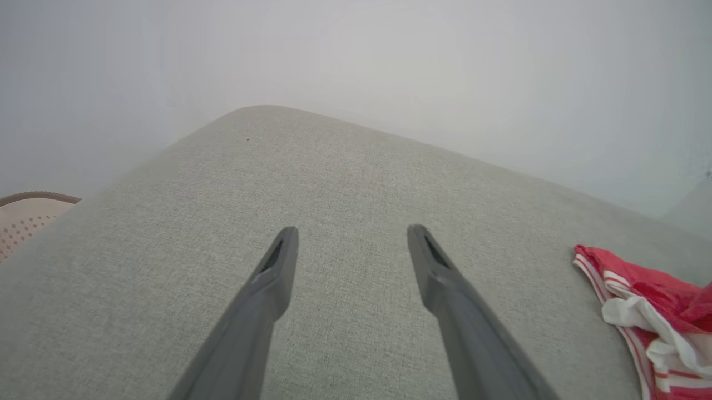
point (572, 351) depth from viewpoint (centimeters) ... 19.8
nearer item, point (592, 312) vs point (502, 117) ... point (592, 312)
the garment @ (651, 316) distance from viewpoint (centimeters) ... 21.2
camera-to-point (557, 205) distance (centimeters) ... 35.1
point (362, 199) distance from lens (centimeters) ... 29.6
